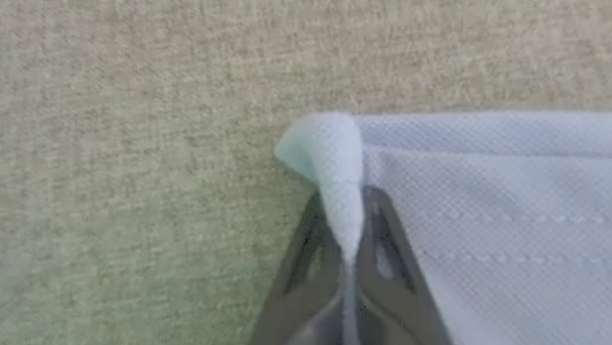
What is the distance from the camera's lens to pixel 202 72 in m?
0.104

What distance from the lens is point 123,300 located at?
95mm

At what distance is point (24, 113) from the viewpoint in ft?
0.341

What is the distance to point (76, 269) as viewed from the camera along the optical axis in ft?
0.316

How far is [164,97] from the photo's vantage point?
0.103 metres

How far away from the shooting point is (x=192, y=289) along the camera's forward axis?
0.095 m

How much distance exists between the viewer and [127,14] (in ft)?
0.353

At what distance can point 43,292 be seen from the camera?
3.77 inches
